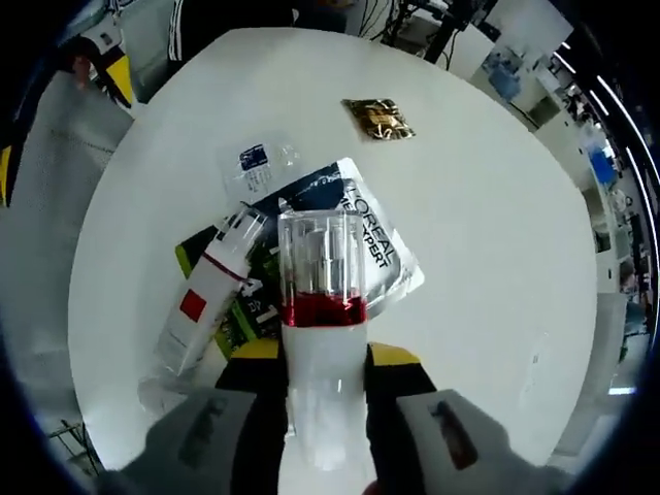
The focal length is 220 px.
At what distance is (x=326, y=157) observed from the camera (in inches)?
6.80

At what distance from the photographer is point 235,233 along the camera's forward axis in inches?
4.81

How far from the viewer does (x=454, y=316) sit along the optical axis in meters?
0.156

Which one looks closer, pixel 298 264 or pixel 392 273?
pixel 298 264

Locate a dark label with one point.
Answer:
[254, 160]

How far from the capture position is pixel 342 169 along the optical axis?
0.169 meters

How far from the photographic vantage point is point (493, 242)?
18.0 centimetres

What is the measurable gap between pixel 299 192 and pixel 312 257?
0.085m

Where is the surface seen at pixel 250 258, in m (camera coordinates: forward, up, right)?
(0.126, -0.007, -0.047)

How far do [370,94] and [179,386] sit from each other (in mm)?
342

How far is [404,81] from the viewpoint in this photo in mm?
222

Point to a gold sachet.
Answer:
(380, 118)

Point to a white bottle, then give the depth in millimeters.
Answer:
(321, 298), 85 millimeters

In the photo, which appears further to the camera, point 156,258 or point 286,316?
point 156,258

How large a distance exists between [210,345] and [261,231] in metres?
0.091

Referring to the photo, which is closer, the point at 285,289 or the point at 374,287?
the point at 285,289

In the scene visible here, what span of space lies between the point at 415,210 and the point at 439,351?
0.398 ft

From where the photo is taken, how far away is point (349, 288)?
8.7cm

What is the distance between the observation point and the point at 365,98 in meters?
0.199

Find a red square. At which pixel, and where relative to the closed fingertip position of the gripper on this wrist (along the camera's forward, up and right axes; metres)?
(193,304), offset (-0.023, 0.022, -0.089)

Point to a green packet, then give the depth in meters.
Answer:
(241,318), 0.133 meters

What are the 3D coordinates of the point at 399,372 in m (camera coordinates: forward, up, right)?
(0.074, -0.051, 0.029)
